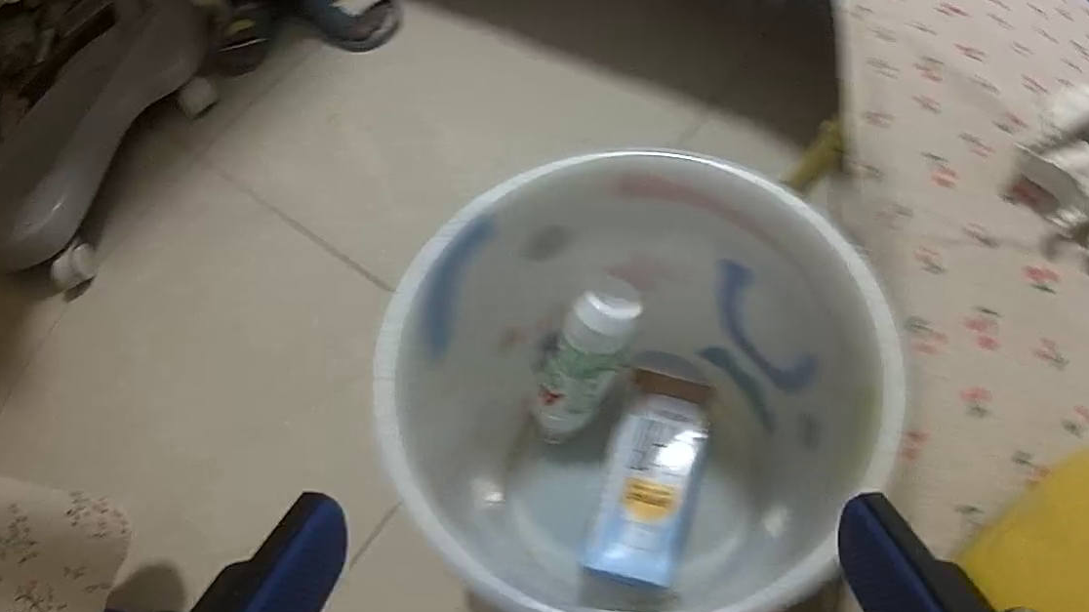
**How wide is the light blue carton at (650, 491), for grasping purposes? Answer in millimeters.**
Approximately 49 mm.

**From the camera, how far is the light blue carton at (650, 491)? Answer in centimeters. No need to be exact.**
31 cm from the camera.

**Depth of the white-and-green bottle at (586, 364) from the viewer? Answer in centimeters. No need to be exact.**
It's about 31 cm away.

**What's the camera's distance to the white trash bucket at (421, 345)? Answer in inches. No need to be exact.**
9 in, roughly.

